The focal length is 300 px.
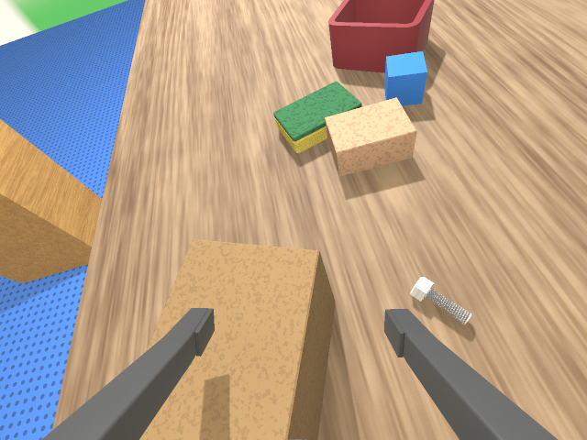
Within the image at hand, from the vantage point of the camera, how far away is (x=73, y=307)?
1.394 m

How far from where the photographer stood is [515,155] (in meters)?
0.275

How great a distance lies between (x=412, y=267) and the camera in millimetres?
240

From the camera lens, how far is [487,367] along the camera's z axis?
195 mm

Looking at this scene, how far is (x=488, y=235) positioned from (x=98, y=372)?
342 millimetres

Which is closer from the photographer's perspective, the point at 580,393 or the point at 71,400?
the point at 580,393

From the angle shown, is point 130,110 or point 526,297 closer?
point 526,297

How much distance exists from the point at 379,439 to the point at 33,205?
1467mm

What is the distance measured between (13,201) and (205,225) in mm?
1226

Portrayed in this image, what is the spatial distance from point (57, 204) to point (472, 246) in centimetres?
156.0

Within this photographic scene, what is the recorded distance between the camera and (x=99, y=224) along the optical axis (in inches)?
13.47

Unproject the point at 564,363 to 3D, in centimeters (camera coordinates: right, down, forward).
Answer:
(17.1, 9.1, 18.8)

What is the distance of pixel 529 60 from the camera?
336mm

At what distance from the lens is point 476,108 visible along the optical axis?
314mm

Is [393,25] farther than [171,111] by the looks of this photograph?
No

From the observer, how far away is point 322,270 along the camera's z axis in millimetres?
172

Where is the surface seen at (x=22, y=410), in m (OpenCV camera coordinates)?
(-1.084, 0.761, 1.186)

